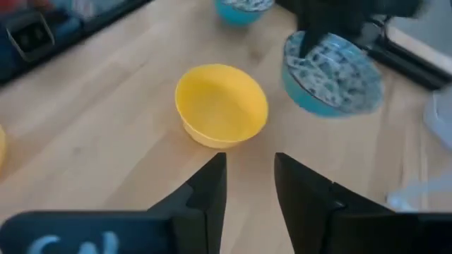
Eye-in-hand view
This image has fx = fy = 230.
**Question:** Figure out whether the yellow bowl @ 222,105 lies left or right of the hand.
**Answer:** left

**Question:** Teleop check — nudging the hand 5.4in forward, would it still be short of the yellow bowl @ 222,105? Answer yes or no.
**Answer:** yes

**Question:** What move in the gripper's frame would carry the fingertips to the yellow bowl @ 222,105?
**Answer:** 0.6in to the left, 1.5in down, 10.0in forward

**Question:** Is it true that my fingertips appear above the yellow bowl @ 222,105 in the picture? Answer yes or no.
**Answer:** no

